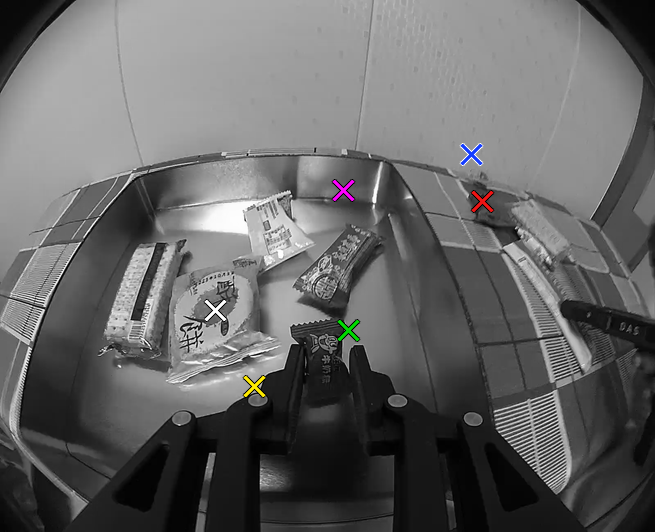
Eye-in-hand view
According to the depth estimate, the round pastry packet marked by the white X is 13.8 cm from the camera.
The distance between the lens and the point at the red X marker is 24.8 cm.
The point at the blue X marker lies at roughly 35.0 cm from the camera.
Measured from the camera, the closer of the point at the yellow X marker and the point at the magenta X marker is the point at the yellow X marker.
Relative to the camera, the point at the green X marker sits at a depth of 16.5 cm.
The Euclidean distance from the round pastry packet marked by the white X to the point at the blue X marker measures 46.1 cm.
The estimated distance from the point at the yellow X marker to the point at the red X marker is 30.4 cm.
